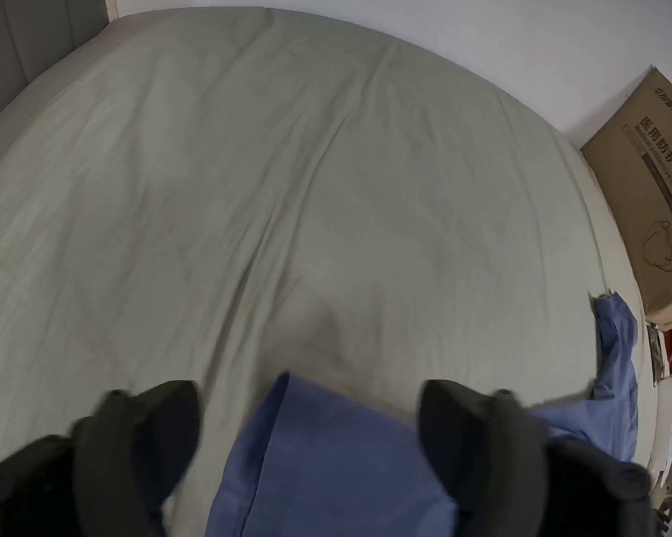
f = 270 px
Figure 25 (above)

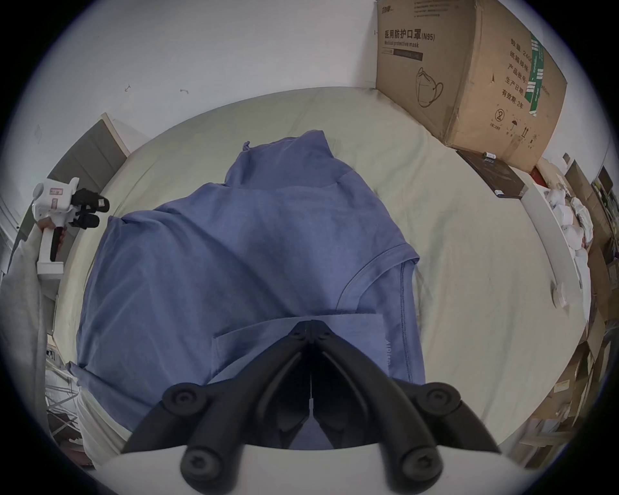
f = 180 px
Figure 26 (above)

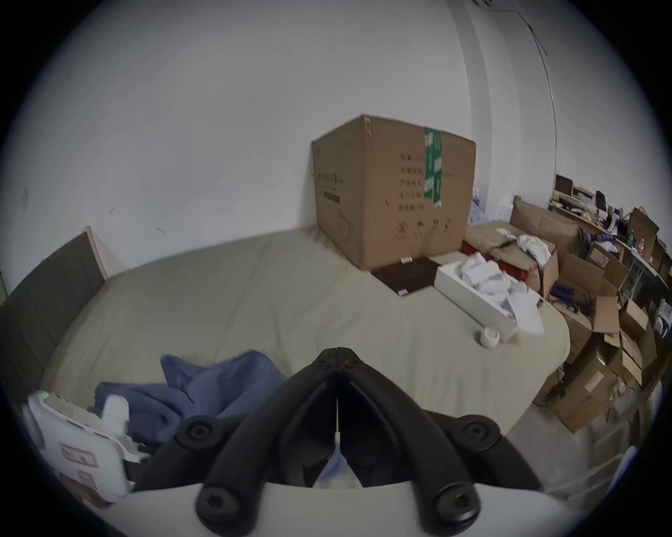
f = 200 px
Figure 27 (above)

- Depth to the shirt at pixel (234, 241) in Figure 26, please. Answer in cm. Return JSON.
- {"value_cm": 20.6}
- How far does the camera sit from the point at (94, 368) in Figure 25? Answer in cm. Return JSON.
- {"value_cm": 10.9}
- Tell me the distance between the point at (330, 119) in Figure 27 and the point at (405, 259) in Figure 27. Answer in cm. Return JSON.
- {"value_cm": 85.6}
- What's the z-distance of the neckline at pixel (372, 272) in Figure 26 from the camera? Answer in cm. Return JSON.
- {"value_cm": 17.8}
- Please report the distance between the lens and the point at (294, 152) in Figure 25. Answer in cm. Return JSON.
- {"value_cm": 21.4}
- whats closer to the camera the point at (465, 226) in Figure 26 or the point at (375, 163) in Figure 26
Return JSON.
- {"value": "point at (465, 226) in Figure 26"}
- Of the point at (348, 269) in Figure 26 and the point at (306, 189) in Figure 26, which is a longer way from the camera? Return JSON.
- {"value": "point at (306, 189) in Figure 26"}
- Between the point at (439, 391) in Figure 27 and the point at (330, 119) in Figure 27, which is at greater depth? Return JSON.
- {"value": "point at (330, 119) in Figure 27"}
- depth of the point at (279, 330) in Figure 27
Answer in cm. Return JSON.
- {"value_cm": 42.2}
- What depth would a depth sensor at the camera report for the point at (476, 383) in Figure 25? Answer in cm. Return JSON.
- {"value_cm": 17.2}
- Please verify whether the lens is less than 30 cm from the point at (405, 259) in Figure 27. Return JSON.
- {"value": false}
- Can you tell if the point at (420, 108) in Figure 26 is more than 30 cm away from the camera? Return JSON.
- {"value": true}
